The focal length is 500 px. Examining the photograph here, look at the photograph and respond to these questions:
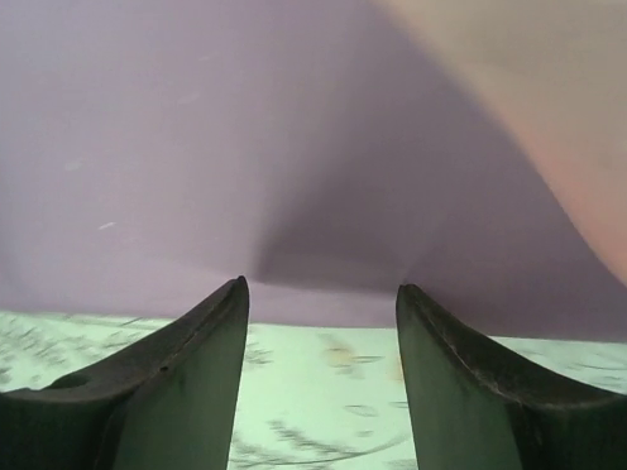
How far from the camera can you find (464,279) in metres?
0.143

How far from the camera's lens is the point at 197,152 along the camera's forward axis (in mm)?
148

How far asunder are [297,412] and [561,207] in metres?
0.116

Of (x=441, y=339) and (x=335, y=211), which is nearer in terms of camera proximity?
(x=441, y=339)

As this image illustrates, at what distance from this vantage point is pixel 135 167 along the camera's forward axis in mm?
156

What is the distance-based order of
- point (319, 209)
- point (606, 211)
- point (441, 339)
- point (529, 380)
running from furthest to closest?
point (319, 209) > point (606, 211) > point (441, 339) > point (529, 380)

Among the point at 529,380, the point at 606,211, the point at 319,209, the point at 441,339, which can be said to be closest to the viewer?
the point at 529,380

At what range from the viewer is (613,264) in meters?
0.129

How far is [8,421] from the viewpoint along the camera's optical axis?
4.4cm

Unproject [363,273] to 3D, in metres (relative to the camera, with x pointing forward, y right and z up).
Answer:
(0.151, 0.015, -0.012)

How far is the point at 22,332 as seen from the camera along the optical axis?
0.206 m

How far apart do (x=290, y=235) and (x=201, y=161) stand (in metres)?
0.034

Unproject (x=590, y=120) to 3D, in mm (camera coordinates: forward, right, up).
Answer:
(116, 66, 27)

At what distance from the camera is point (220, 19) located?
12.9cm

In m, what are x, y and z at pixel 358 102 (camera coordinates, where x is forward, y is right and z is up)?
(0.129, 0.012, 0.034)

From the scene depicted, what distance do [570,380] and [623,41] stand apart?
0.078m

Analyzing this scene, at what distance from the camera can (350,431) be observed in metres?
0.181

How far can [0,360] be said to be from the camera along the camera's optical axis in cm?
21.8

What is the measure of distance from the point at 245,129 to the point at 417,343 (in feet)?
0.244

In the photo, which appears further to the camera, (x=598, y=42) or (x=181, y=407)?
(x=598, y=42)

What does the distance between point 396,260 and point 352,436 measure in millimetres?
76

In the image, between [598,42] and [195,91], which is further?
[195,91]

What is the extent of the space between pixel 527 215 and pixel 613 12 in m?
0.051
